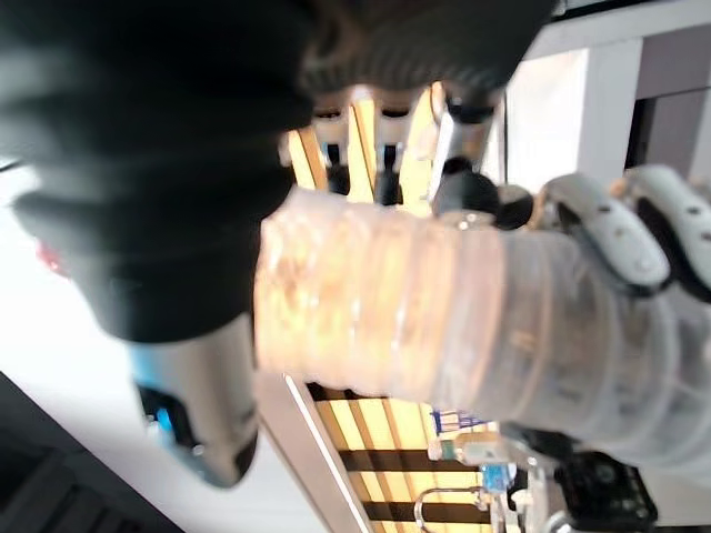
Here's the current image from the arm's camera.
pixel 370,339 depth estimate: 11.3 cm
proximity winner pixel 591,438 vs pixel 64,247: pixel 64,247
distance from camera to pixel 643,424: 9.6 cm
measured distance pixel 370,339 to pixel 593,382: 6.3 cm
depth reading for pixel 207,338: 7.5 cm
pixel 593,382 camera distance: 9.8 cm
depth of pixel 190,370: 7.8 cm
